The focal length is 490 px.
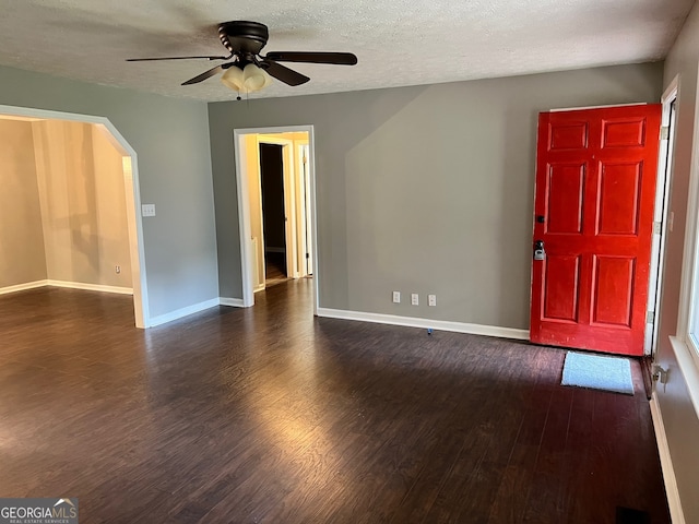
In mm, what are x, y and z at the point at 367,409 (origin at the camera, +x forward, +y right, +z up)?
(3221, 118, -971)

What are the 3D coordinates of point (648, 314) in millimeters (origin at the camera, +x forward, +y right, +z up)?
(3975, 2418, -429)

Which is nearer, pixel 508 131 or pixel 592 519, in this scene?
pixel 592 519

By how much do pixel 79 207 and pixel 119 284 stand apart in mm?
1256

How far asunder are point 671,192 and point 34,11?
3826 millimetres

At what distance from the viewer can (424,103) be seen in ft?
15.3

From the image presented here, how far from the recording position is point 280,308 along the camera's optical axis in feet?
19.3

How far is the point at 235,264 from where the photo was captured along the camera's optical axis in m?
5.96

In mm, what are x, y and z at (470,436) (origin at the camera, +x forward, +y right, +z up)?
(2867, 705, -1017)

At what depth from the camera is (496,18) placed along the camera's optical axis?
9.02 feet

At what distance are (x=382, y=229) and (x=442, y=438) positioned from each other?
2.58 m

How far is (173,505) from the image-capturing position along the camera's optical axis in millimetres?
2297

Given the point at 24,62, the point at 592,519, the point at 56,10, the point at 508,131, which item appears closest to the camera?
the point at 592,519

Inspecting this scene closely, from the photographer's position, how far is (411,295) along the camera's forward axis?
502 cm

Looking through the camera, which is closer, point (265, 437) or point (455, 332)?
point (265, 437)

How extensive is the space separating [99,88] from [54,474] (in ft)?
11.3

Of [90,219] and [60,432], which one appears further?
[90,219]

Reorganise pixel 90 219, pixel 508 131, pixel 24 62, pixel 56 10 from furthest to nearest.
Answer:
pixel 90 219, pixel 508 131, pixel 24 62, pixel 56 10

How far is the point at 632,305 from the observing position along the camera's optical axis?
13.1ft

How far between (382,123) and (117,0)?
2.84 meters

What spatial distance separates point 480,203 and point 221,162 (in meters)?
3.07

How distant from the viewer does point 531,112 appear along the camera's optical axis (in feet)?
14.0

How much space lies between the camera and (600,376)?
367 centimetres
